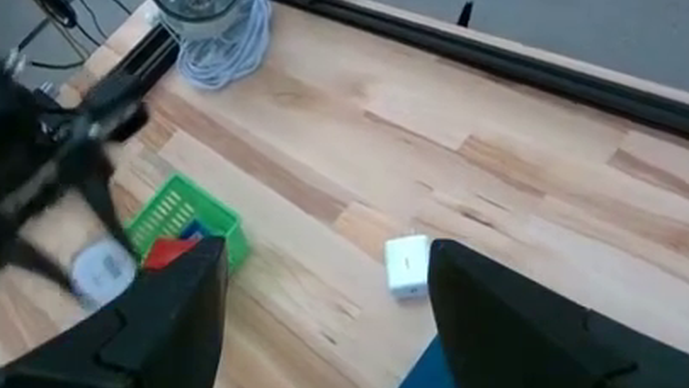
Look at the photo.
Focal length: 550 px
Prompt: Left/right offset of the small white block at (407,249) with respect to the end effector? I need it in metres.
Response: 0.099 metres right, roughly.

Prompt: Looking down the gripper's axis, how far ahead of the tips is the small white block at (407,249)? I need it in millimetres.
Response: Approximately 318 millimetres.

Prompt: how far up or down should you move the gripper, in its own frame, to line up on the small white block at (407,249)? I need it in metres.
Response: Move the gripper 0.175 metres down.

